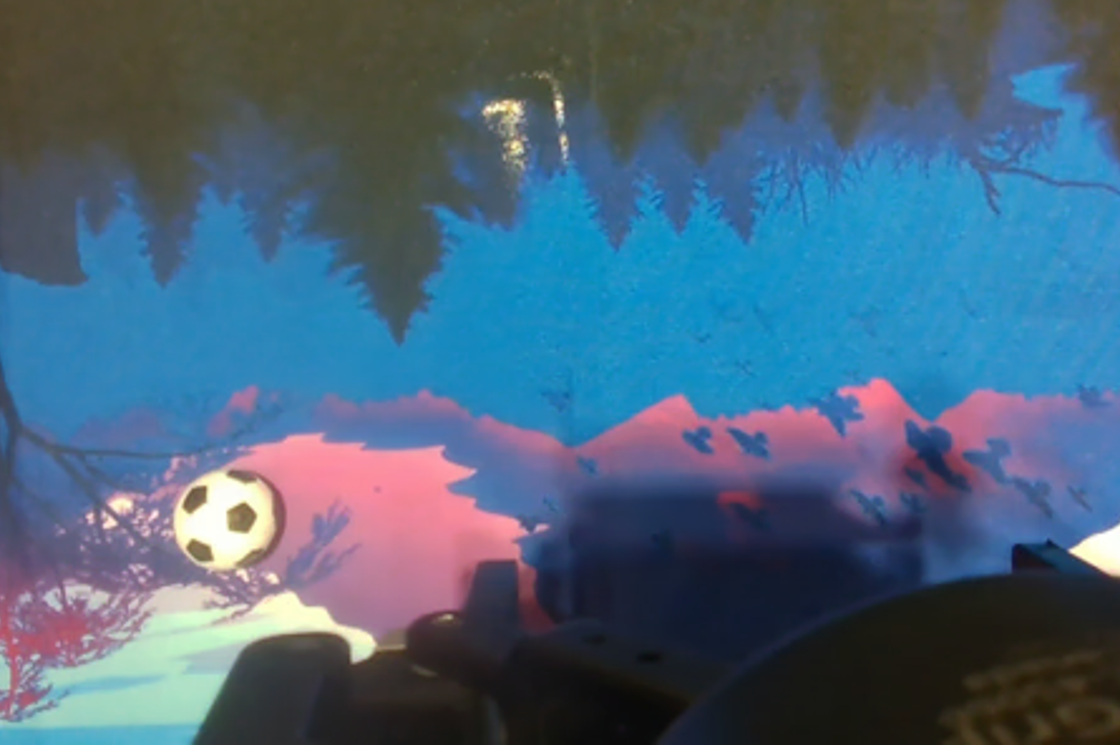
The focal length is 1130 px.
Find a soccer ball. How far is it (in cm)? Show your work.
Location: (227, 509)
Edge pixels: (174, 520), (283, 520)
Apparent span = 283 − 174 = 109 px
Real span ≈ 3.7 cm
Distance from the camera = focal length × real span ÷ apparent span = 1130 × 3.7 ÷ 109 = 38.4 cm
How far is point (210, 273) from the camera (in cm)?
42.7
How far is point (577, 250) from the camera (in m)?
0.425
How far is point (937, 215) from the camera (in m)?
0.425
